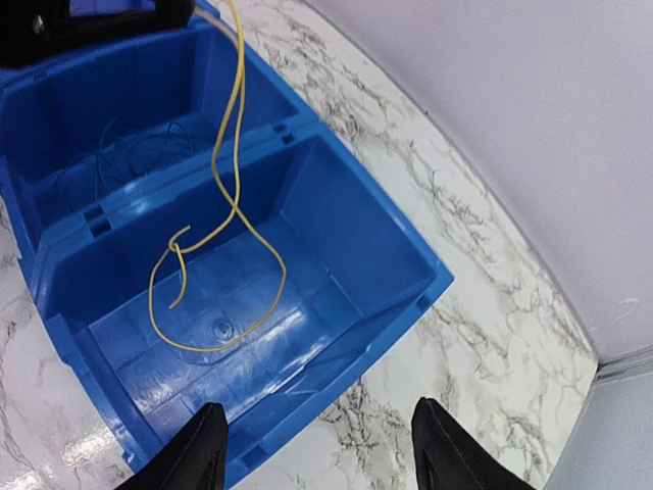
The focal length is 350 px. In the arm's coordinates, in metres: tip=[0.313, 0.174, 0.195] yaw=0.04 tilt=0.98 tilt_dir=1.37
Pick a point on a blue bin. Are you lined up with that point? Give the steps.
Blue bin: at (98, 203)
Going straight down, the gripper lands at: (246, 414)
Gap right in the image ≈ -0.104 m
Gap up in the image ≈ 0.101 m
Image right, in the arm's axes = (cos(yaw), sin(yaw)) = (cos(0.04), sin(0.04)) = (0.999, 0.040)
Image up, in the arm's axes = (-sin(yaw), cos(yaw)) = (-0.040, 0.999)
Move = gap right × image right + gap up × image up = -0.104 × (0.999, 0.040) + 0.101 × (-0.040, 0.999) = (-0.108, 0.097) m
Goal = tip + move = (0.313, 0.174) + (-0.108, 0.097) = (0.205, 0.271) m
Length of the move = √((-0.108)² + 0.097²) = 0.145 m
Lined up (within 0.02 m)? 0.145 ≥ 0.02, so no
